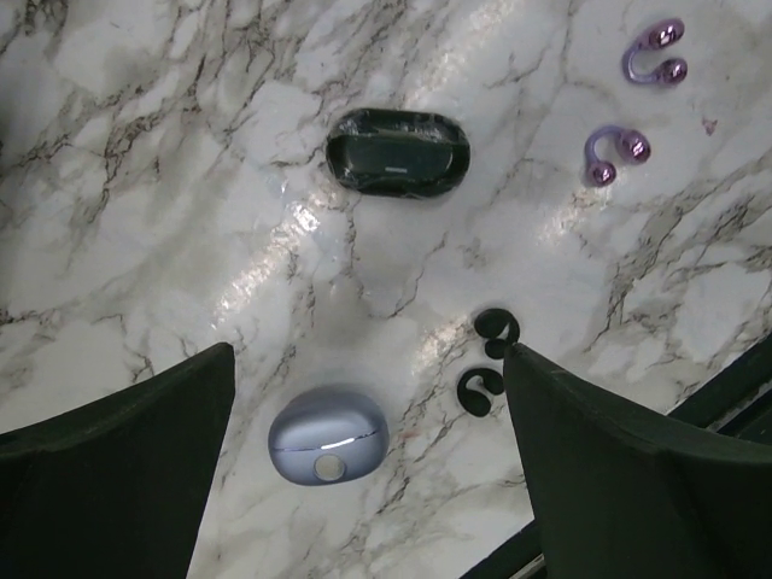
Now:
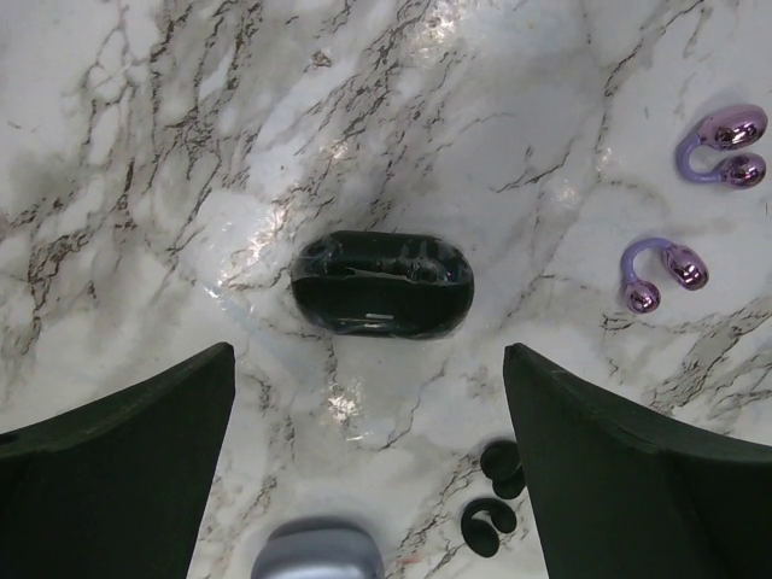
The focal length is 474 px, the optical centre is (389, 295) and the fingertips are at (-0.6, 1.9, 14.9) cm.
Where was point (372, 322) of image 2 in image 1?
[389, 175]
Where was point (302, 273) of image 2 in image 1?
[336, 133]
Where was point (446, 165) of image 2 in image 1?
[449, 66]
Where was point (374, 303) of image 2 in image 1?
[392, 158]
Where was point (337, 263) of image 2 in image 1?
[364, 125]
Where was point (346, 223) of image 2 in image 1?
[370, 107]
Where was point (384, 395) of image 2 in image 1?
[393, 263]
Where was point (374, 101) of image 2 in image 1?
[395, 15]
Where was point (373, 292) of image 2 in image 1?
[392, 148]
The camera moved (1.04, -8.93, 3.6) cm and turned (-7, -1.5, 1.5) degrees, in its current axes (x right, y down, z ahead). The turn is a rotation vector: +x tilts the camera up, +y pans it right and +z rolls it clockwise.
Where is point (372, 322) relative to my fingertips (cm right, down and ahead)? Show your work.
In image 1: (389, 175)
Lens distortion: small
Corrected for the turn = (389, 175) rotated by (7, 1.5, -1.5) degrees = (398, 111)
Disparity in y = 111 - 322 = -211 px
Pixels from centre = 111 - 295 = -184 px
Depth = (focal length * move down - pixels from centre * move ahead) / disparity = (474 * (-8.93) - (-184) * 3.6) / (-211) = (-4232.82 - (-662.4)) / (-211) = -3570.42 / (-211) = 16.9 cm
Right of the camera = (x - centre x) * depth / focal length = (372 - 389) * 16.9 / 474 = -0.6 cm
Down from the camera = (y - centre y) * depth / focal length = (322 - 295) * 16.9 / 474 = 1.0 cm
Offset = (right, down, depth) - fingertips = (-0.6, 1.0, 16.9) - (-0.6, 1.9, 14.9) = (0.0, -0.9, 2.0) cm
Would closing now pinch that exact spot? no
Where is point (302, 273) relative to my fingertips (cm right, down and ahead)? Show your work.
In image 1: (336, 133)
Lens distortion: small
Corrected for the turn = (336, 133) rotated by (7, 1.5, -1.5) degrees = (341, 67)
Disparity in y = 67 - 273 = -206 px
Pixels from centre = 67 - 295 = -228 px
Depth = (focal length * move down - pixels from centre * move ahead) / disparity = (474 * (-8.93) - (-228) * 3.6) / (-206) = (-4232.82 - (-820.8)) / (-206) = -3412.02 / (-206) = 16.6 cm
Right of the camera = (x - centre x) * depth / focal length = (302 - 389) * 16.6 / 474 = -3.0 cm
Down from the camera = (y - centre y) * depth / focal length = (273 - 295) * 16.6 / 474 = -0.8 cm
Offset = (right, down, depth) - fingertips = (-3.0, -0.8, 16.6) - (-0.6, 1.9, 14.9) = (-2.4, -2.7, 1.7) cm
Would closing now pinch that exact spot? no
